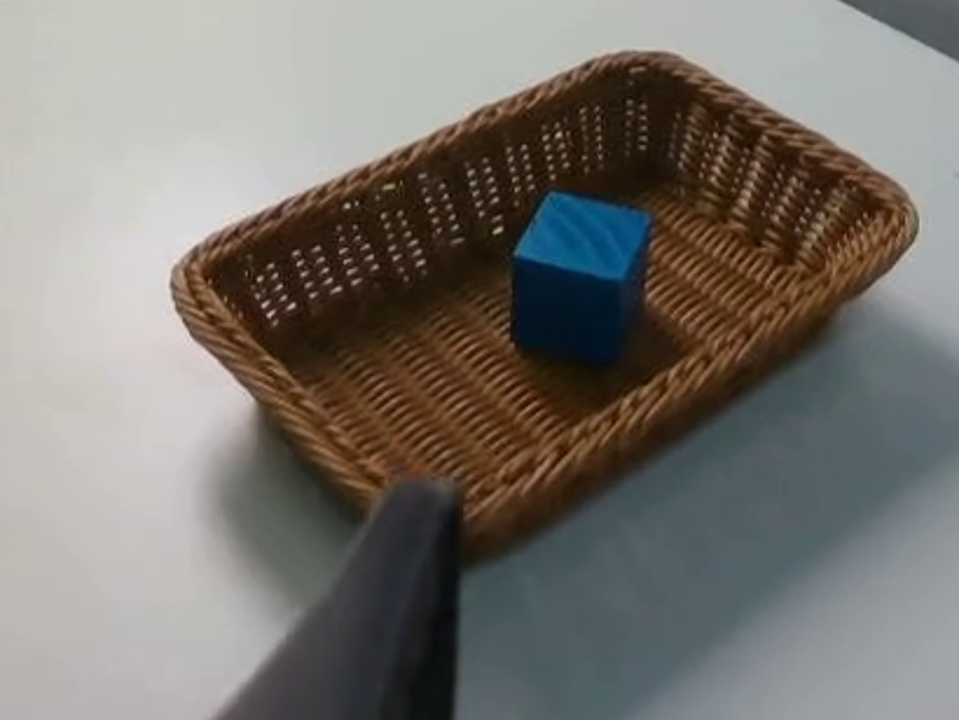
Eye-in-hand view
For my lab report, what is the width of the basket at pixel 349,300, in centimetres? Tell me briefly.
Just about 17.9 centimetres.

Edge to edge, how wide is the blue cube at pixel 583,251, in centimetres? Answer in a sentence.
My estimate is 5.9 centimetres.

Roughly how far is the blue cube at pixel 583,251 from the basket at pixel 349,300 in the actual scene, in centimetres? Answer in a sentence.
I'd say 11.7 centimetres.

